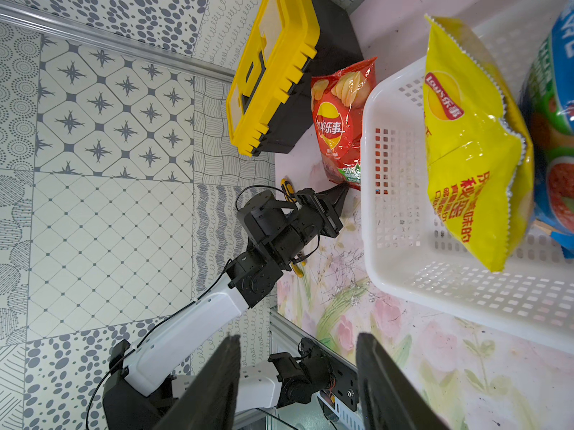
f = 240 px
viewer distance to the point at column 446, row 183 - 0.206 m
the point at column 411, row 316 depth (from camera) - 0.398 m
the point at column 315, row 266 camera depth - 0.625 m
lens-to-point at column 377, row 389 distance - 0.070 m
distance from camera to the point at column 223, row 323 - 0.391 m
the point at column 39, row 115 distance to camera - 0.575 m
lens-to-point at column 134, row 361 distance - 0.347 m
